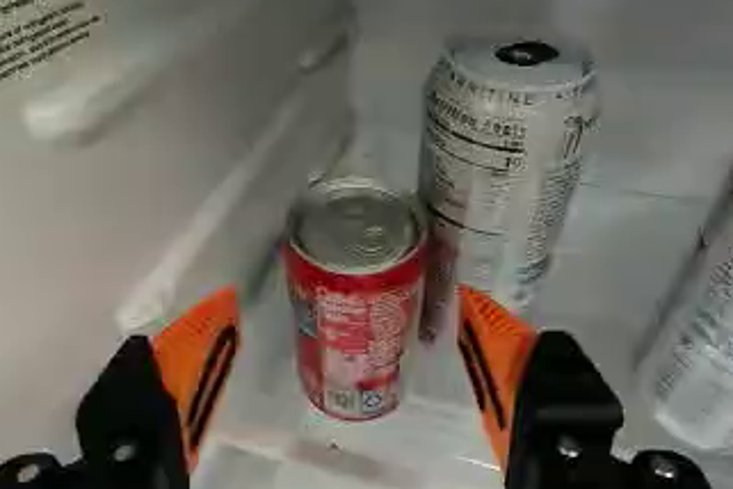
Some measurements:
### The small red can located at <355, 295> — how wide is it in reality? (Unit: centimetres) Round it. Reply in plain English.
Maybe 5 centimeters.

### Checking: how far is the small red can located at <355, 295> from my camera right now? (Unit: centimetres) Round it. Reply in plain English.
I'd estimate 20 centimeters.

### Let me know the depth of the tall silver can located at <501, 172>. (Unit: centimetres) Round it. Reply in plain English.
Estimated at 20 centimeters.

